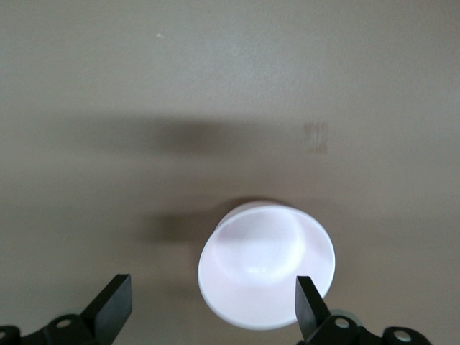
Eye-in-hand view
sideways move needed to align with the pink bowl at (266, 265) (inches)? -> Right: 1.7 in.
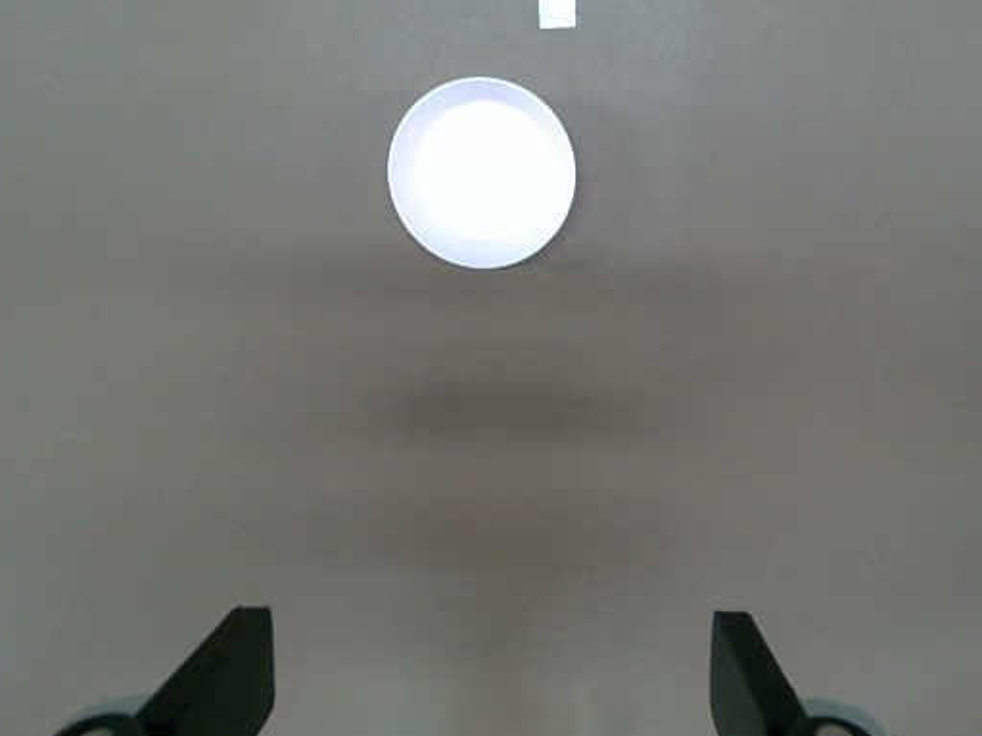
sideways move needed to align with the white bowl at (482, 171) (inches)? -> Left: 1.3 in.
